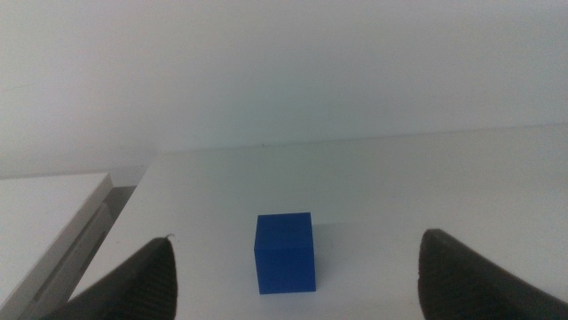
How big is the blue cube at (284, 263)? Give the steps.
True span ~ 6.8 cm
Edges: (281, 214), (286, 292)
Span in pixels = sqrt((286 - 281)**2 + (292 - 214)**2) = 78 px
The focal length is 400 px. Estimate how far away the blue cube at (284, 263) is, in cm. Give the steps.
Depth = focal length * true span / span in pixels = 400 * 6.8 / 78 = 34.9 cm
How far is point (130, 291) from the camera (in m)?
0.090
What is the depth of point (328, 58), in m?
0.575
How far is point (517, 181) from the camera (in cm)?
49.0
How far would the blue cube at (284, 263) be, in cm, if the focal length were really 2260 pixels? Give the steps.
Depth = focal length * true span / span in pixels = 2260 * 6.8 / 78 = 197.0 cm
